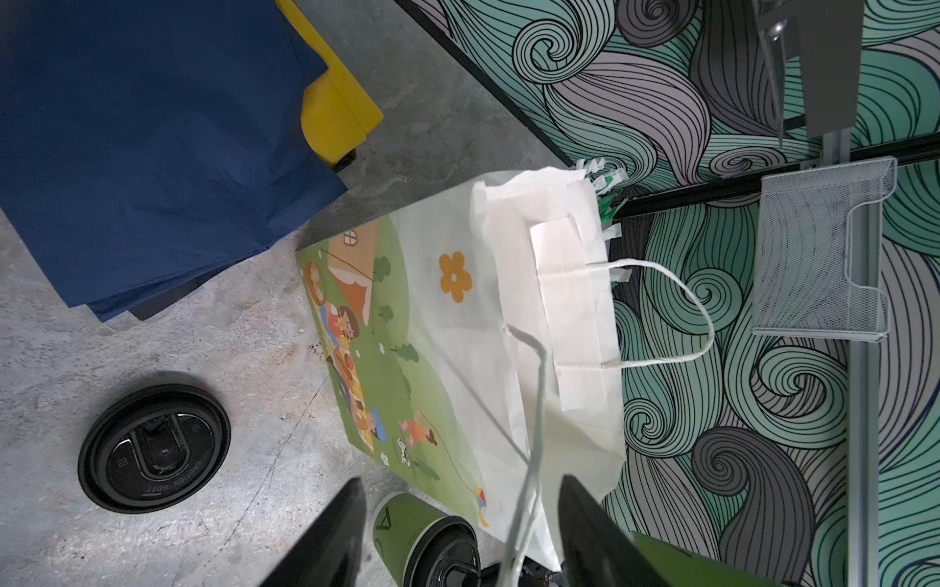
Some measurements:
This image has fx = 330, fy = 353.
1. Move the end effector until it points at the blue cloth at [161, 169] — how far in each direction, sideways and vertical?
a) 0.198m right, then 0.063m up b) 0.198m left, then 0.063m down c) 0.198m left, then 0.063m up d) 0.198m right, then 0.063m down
c
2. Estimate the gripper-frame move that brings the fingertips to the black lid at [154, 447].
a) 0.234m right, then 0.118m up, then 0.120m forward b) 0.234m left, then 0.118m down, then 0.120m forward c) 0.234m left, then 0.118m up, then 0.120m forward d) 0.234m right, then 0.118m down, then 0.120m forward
b
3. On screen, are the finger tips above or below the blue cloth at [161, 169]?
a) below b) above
a
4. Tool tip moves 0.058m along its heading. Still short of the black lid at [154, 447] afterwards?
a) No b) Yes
b
